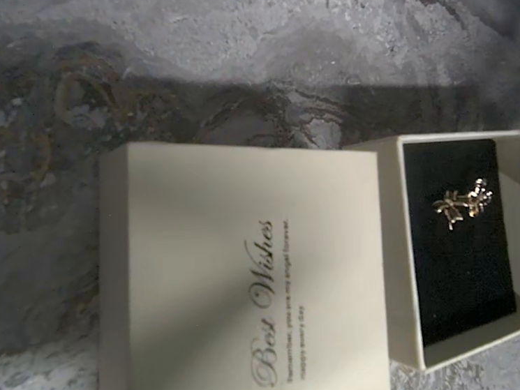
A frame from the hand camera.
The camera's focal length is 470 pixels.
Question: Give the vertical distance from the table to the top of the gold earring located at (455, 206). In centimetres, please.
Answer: 1.8 centimetres

